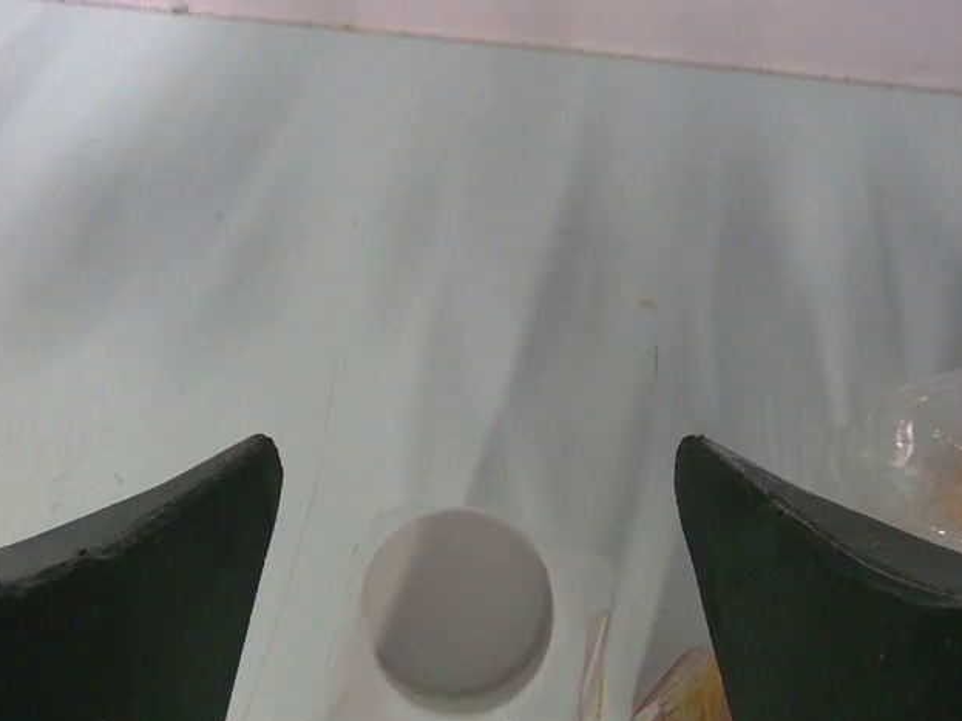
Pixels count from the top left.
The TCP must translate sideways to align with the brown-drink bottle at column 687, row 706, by 8 cm right.
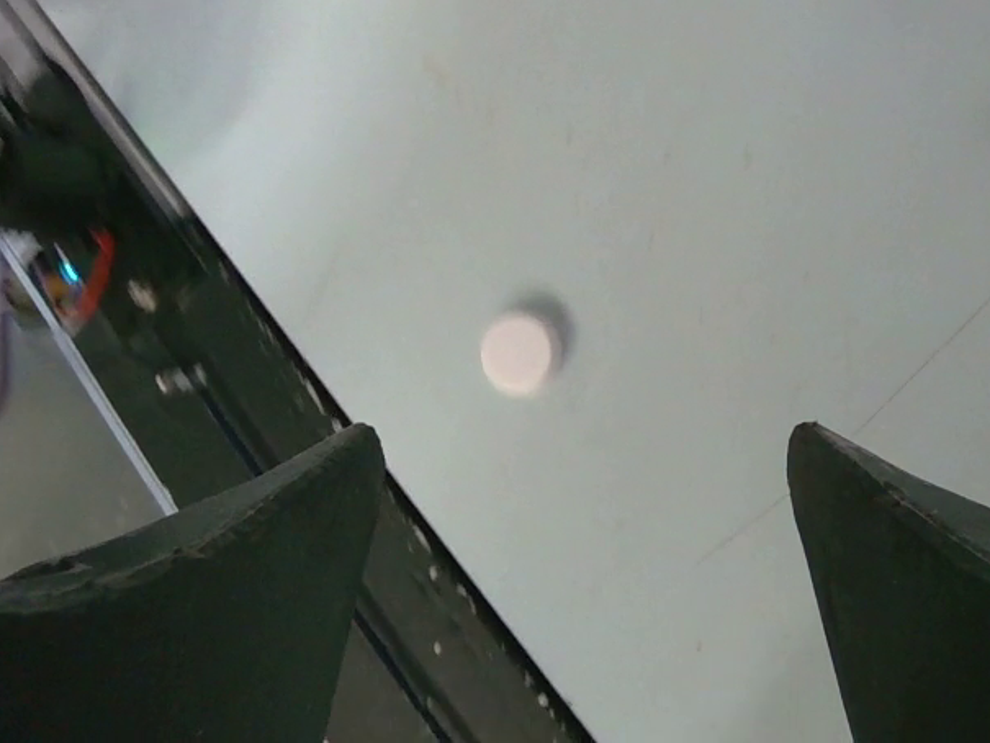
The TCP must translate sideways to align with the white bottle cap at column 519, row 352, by 3 cm left.
